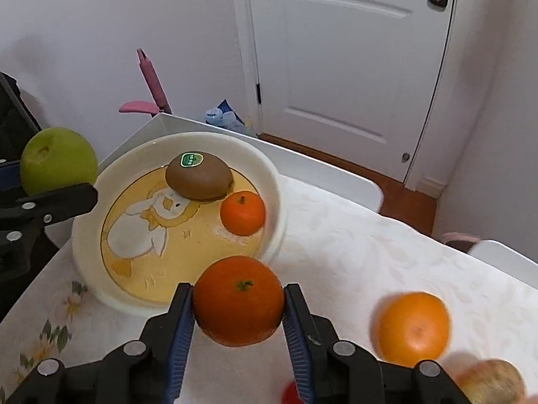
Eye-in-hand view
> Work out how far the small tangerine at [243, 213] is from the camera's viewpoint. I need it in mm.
239 mm.
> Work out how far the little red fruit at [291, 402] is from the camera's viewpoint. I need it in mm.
159 mm.
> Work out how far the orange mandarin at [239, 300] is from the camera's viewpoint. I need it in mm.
98 mm.
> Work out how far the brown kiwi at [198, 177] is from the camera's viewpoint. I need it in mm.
261 mm.
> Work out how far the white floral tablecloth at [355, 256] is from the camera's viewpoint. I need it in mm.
235 mm.
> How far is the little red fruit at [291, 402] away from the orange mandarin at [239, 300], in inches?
4.5 in.
